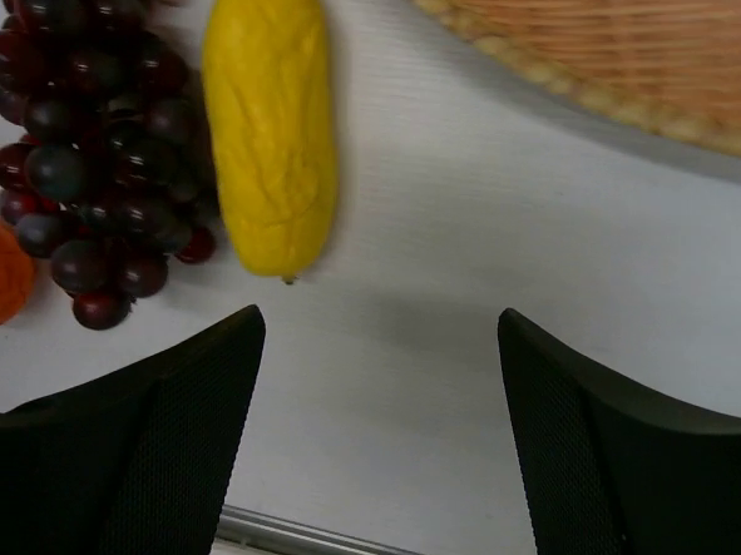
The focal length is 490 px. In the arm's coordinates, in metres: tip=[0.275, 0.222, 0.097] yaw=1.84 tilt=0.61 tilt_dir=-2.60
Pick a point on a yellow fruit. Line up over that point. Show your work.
Yellow fruit: at (265, 51)
Going straight down, the gripper lands at: (420, 247)
Offset right in the picture ≈ -0.053 m
Offset up in the picture ≈ 0.080 m
Picture right, in the arm's axes = (cos(yaw), sin(yaw)) = (cos(1.84), sin(1.84)) = (-0.266, 0.964)
Picture up, in the arm's axes = (-sin(yaw), cos(yaw)) = (-0.964, -0.266)
Move = offset right × picture right + offset up × picture up = -0.053 × (-0.266, 0.964) + 0.080 × (-0.964, -0.266) = (-0.063, -0.072) m
New position = tip + move = (0.275, 0.222) + (-0.063, -0.072) = (0.212, 0.150) m
Length of the move = √((-0.063)² + (-0.072)²) = 0.096 m
Lined up to begin with (within 0.02 m)? 0.096 ≥ 0.02, so no
